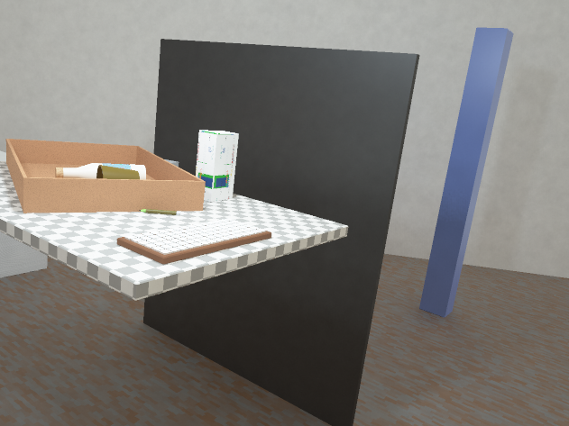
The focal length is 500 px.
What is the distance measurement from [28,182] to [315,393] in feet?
3.729

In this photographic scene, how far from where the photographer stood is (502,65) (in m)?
2.434

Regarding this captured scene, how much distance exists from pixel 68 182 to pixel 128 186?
0.127m

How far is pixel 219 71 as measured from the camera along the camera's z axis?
1785 mm

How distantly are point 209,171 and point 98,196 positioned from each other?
0.325 metres

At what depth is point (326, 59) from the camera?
1.528 meters

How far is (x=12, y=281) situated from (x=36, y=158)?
1.169m

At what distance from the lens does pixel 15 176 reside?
1.214m

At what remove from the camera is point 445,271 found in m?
2.657

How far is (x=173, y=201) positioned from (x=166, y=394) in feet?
2.777

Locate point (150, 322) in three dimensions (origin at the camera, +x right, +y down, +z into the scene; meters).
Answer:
(-0.586, 0.480, 2.181)

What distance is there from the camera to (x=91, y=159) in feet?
5.437

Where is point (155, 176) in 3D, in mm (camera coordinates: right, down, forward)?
(-399, -114, 1554)

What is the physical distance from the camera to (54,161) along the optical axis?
63.01 inches

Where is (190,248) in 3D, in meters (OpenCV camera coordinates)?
(-0.170, 0.064, 0.911)

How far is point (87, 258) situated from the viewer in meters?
0.841

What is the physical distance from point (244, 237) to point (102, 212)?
1.143 feet

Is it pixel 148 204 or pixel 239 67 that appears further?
pixel 239 67

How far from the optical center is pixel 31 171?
1.446 m
